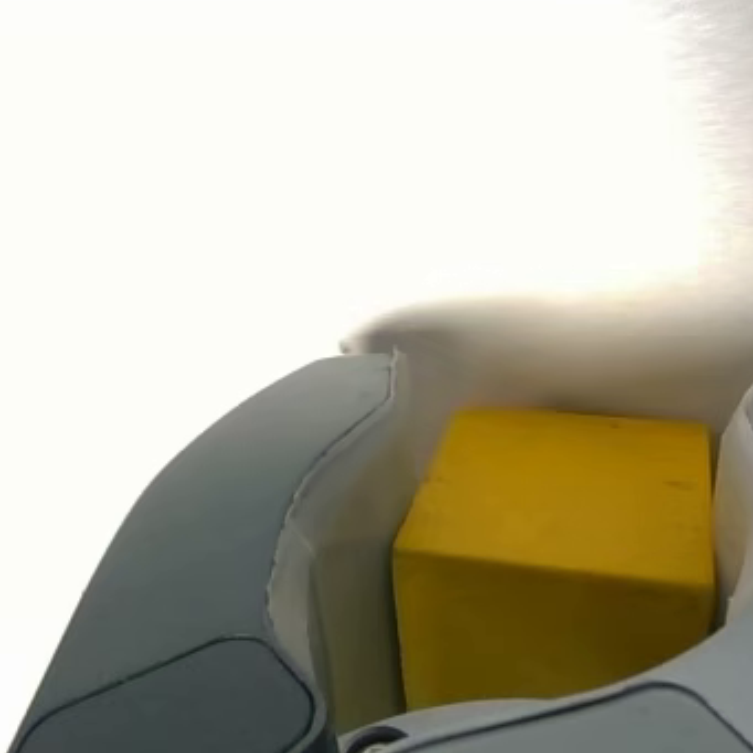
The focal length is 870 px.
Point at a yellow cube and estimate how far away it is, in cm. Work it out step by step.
Position in the image: (559, 553)
Endpoints: (393, 560), (713, 554)
Size in pixels = √((713 − 393)² + (560 − 554)²) = 320 px
True size ≈ 4.0 cm
Depth = focal length × true size ÷ size in pixels = 870 × 4.0 ÷ 320 = 10.9 cm
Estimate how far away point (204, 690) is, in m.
0.07
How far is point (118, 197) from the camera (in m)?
0.15
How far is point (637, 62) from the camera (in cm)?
11.4
